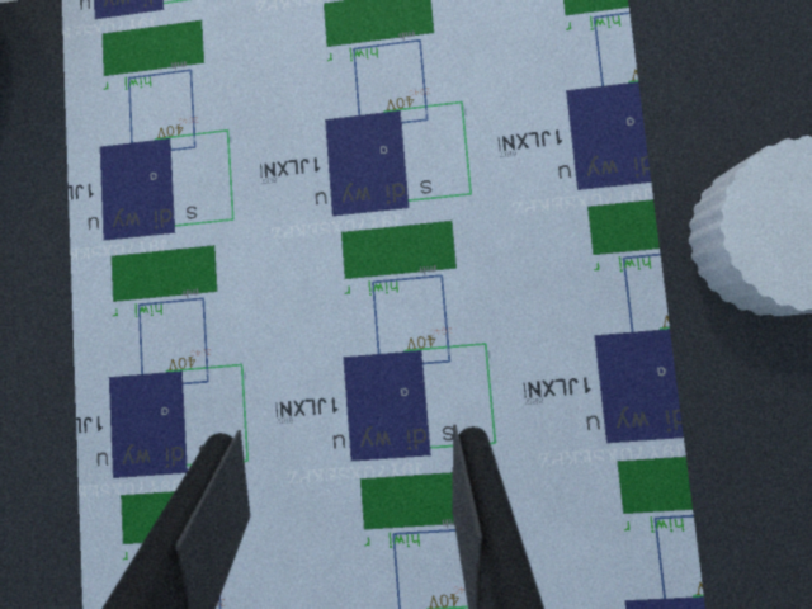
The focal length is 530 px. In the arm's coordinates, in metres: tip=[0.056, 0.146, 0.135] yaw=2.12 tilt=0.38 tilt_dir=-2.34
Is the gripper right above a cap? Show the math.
Cap: at (759, 231)
Going straight down, the gripper lands at: (392, 418)
Offset right in the picture ≈ 0.112 m
Offset up in the picture ≈ 0.055 m
Picture right, in the arm's axes = (cos(yaw), sin(yaw)) = (cos(2.12), sin(2.12)) = (-0.522, 0.853)
Picture up, in the arm's axes = (-sin(yaw), cos(yaw)) = (-0.853, -0.522)
Move = offset right · picture right + offset up · picture up = 0.112 · (-0.522, 0.853) + 0.055 · (-0.853, -0.522) = (-0.105, 0.067) m
Goal = tip + move = (0.056, 0.146) + (-0.105, 0.067) = (-0.049, 0.213) m
Distance to move = √((-0.105)² + 0.067²) = 0.125 m
Lined up (within 0.02 m)? 0.125 ≥ 0.02, so no
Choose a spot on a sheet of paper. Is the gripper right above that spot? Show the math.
Sheet of paper: at (373, 292)
Going straight down, the gripper lands at: (392, 418)
Offset right in the picture ≈ -0.005 m
Offset up in the picture ≈ 0.043 m
Picture right, in the arm's axes = (cos(yaw), sin(yaw)) = (cos(2.12), sin(2.12)) = (-0.522, 0.853)
Picture up, in the arm's axes = (-sin(yaw), cos(yaw)) = (-0.853, -0.522)
Move = offset right · picture right + offset up · picture up = -0.005 · (-0.522, 0.853) + 0.043 · (-0.853, -0.522) = (-0.034, -0.027) m
Goal = tip + move = (0.056, 0.146) + (-0.034, -0.027) = (0.022, 0.119) m
Distance to move = √((-0.034)² + (-0.027)²) = 0.043 m
Lined up (within 0.02 m)? 0.043 ≥ 0.02, so no
